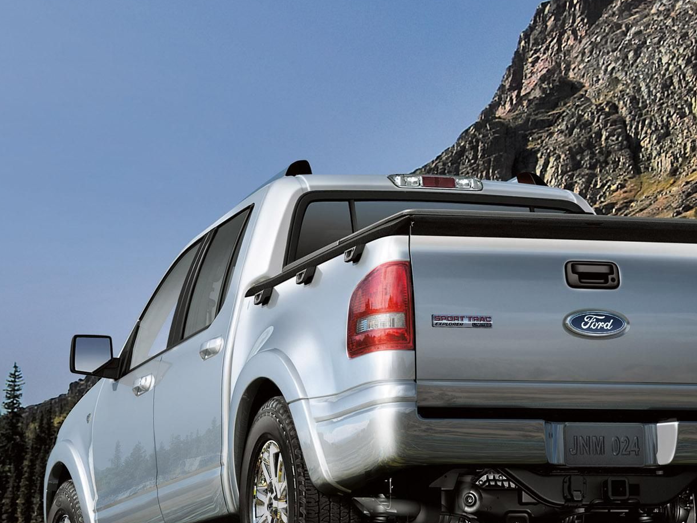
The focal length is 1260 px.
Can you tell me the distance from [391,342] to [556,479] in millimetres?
1035

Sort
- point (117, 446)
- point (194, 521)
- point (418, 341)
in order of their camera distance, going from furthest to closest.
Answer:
1. point (117, 446)
2. point (194, 521)
3. point (418, 341)

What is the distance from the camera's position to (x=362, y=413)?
5.54 meters

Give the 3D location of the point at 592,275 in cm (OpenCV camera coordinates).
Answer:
(111, 7, 574)

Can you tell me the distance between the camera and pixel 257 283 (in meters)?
6.83

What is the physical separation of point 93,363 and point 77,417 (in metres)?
0.79

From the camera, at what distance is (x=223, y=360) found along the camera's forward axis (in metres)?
7.01

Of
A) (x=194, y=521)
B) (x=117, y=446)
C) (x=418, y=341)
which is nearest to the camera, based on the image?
(x=418, y=341)

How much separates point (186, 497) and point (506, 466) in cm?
241

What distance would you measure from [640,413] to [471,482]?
846 mm

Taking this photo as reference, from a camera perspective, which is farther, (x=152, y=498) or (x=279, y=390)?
(x=152, y=498)

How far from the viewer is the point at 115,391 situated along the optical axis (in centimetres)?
885

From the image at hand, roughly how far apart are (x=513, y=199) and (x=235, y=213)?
1701mm

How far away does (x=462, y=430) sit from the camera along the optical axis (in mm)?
5457

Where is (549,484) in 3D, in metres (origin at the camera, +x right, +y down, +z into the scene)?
(0.92, 1.02, 5.72)

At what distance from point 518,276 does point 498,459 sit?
0.82m

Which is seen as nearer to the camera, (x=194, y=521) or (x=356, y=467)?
(x=356, y=467)

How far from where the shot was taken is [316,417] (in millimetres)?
5866

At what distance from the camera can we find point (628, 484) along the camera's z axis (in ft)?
19.1

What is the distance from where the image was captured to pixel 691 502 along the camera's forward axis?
6.43 metres

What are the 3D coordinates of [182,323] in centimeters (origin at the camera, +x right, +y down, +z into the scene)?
(-106, 40, 804)

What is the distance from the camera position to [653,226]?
596 cm

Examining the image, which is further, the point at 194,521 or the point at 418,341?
the point at 194,521
